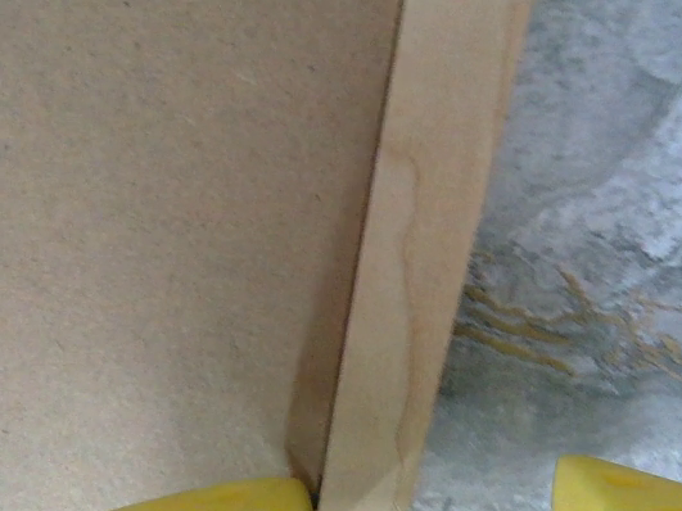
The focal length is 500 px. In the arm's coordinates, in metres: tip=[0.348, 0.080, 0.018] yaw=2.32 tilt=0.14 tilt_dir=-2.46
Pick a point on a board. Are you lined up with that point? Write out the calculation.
Board: pixel (180, 216)
Where the gripper would land: (418, 483)
Gap right in the picture ~ -0.037 m
Gap up in the picture ~ 0.050 m
Picture right, in the arm's axes = (cos(yaw), sin(yaw)) = (cos(2.32), sin(2.32)) = (-0.681, 0.732)
Picture up, in the arm's axes = (-sin(yaw), cos(yaw)) = (-0.732, -0.681)
Move = gap right * picture right + gap up * picture up = -0.037 * (-0.681, 0.732) + 0.050 * (-0.732, -0.681) = (-0.011, -0.061) m
Target = tip + move = (0.348, 0.080) + (-0.011, -0.061) = (0.337, 0.019) m
Distance to move = sqrt((-0.011)**2 + (-0.061)**2) = 0.062 m
Lined up (within 0.02 m)? 0.062 >= 0.02, so no
